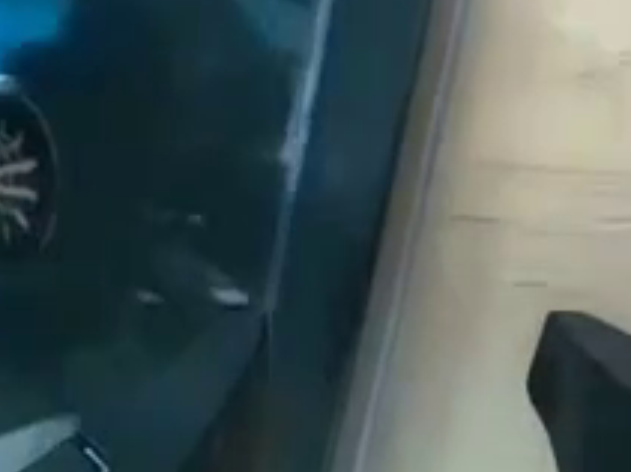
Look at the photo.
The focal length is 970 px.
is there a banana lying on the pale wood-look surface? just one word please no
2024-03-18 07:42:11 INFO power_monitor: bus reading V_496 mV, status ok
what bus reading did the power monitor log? the power monitor logged a bus reading of V_496 mV.
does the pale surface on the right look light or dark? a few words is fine light, kind of beige
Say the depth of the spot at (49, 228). approx. 15.6cm
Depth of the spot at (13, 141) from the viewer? approx. 15.9cm
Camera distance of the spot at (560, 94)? approx. 10.5cm
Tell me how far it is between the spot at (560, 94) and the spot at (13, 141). approx. 9.3cm
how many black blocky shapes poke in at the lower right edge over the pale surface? there's just one.
